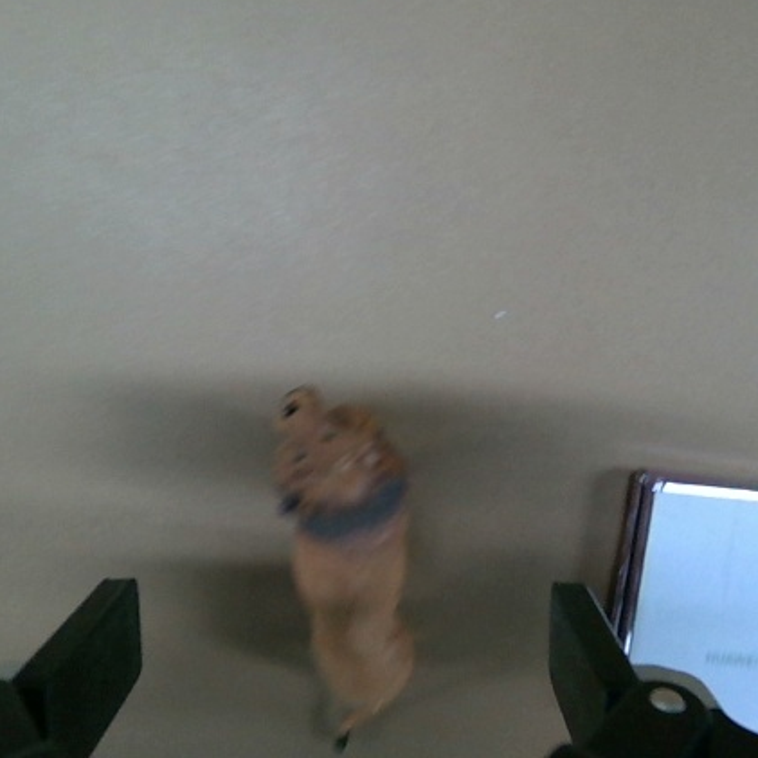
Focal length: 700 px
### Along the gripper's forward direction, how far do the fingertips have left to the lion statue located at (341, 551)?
Approximately 0.9 inches.

